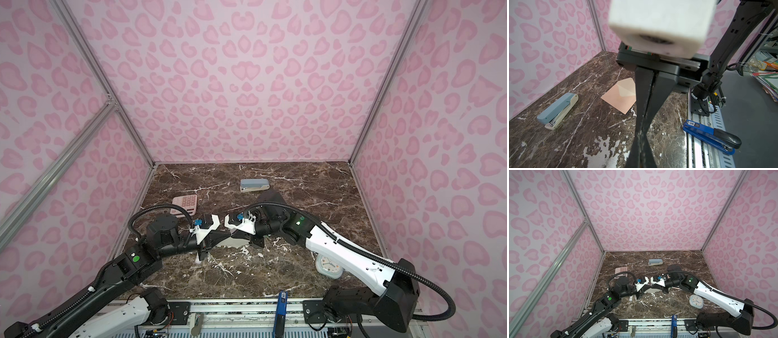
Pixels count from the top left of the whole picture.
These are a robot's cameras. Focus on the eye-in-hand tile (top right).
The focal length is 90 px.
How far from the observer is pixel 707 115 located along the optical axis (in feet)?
1.266

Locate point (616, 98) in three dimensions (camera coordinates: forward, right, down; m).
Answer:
(0.466, -0.117, 0.068)

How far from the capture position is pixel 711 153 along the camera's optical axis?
1.004 ft

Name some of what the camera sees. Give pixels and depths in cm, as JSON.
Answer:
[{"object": "marble table", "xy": [570, 130], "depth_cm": 36.5}, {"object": "peach envelope", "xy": [621, 96], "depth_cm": 47.5}]

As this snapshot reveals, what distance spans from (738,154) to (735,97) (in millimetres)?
251

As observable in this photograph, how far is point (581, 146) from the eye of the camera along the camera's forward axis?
0.328 m

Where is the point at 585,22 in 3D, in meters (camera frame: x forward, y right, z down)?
(0.671, -0.386, -0.409)

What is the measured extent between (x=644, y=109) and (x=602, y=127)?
34.1cm

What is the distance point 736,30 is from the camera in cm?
26.9

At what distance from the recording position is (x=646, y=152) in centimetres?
6.6

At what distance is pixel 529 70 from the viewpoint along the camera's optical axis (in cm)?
45.4

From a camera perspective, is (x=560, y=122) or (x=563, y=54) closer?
(x=560, y=122)

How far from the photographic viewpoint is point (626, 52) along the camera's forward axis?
10.0 cm

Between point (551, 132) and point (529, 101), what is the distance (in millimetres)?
248

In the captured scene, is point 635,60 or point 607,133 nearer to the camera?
point 635,60

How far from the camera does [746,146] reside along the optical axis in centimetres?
31.6

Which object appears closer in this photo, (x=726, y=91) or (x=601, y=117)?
(x=601, y=117)

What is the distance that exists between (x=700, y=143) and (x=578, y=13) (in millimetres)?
922
